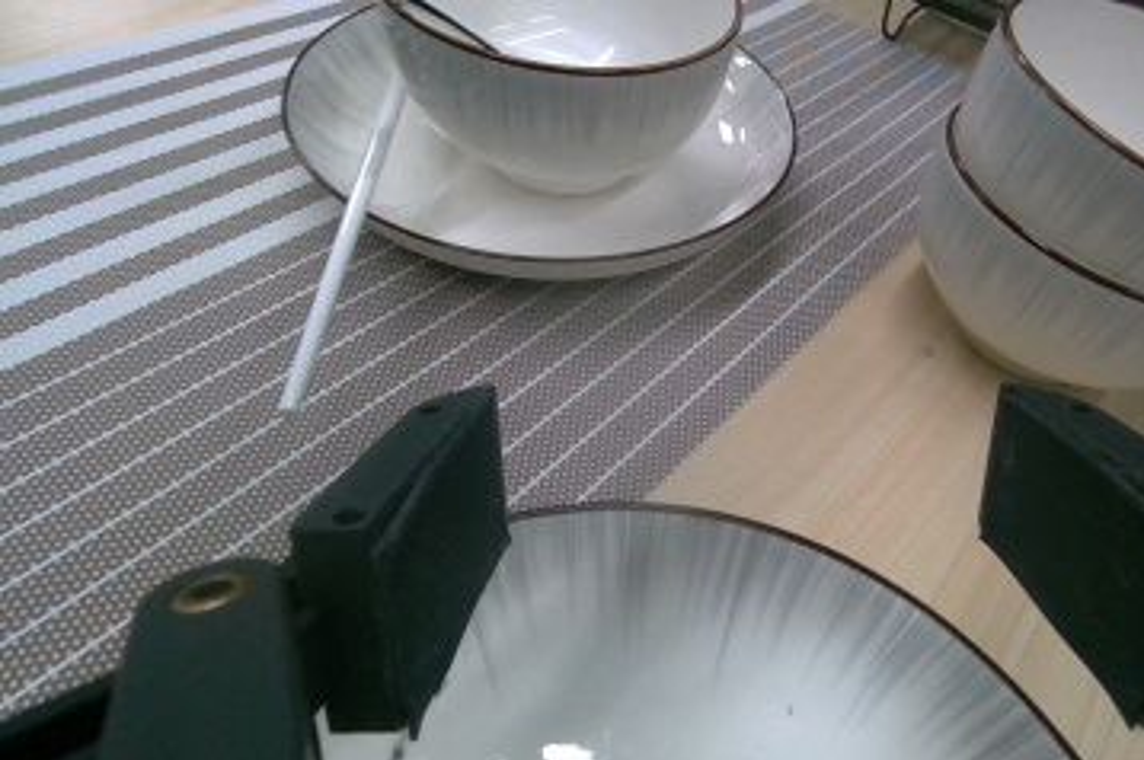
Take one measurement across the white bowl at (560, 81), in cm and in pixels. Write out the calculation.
True size ≈ 9.3 cm
Opposite edges: (413, 97), (717, 97)
Apparent size = 717 - 413 = 304 px
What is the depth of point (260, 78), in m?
0.287
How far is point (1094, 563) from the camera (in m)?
0.076
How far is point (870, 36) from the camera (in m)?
0.397
